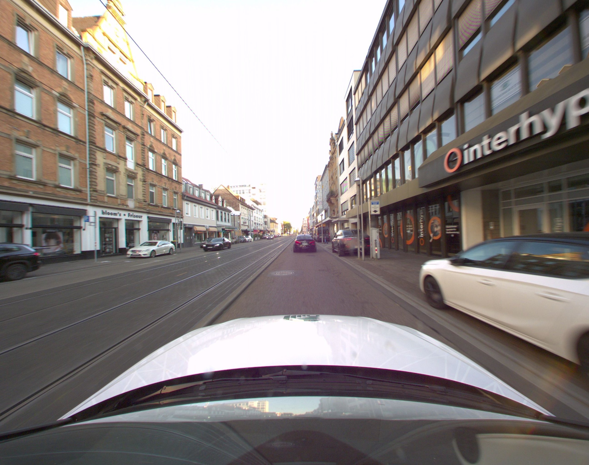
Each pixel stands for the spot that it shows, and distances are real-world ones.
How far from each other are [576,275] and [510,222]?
8.59 m

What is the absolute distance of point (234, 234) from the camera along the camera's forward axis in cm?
5477

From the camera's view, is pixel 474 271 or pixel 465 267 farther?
pixel 465 267

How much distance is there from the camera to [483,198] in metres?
9.01

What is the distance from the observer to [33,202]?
44.7ft

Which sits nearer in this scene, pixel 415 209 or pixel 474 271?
pixel 474 271

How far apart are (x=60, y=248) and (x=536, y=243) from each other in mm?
23520

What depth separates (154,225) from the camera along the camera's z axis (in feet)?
90.2

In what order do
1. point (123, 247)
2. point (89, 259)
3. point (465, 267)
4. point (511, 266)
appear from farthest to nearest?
point (123, 247), point (89, 259), point (465, 267), point (511, 266)

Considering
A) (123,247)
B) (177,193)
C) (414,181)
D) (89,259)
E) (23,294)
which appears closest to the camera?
(23,294)

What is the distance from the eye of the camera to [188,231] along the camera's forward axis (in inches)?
1326

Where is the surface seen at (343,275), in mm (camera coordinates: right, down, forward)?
(1628, 1588, 7908)

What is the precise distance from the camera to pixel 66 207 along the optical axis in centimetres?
1561

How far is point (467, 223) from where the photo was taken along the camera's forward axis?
8993 millimetres

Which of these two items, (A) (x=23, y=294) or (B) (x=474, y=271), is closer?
(B) (x=474, y=271)

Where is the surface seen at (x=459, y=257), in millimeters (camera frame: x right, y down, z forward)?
(2733, 440, 3735)

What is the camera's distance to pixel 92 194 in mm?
17352

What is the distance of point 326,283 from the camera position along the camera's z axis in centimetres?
673

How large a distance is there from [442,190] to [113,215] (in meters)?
24.2

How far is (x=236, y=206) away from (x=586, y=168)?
199 feet

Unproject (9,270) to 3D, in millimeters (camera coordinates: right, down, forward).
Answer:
(-12044, 1600, 9193)

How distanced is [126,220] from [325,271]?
21.4m

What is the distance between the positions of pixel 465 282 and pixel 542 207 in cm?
712
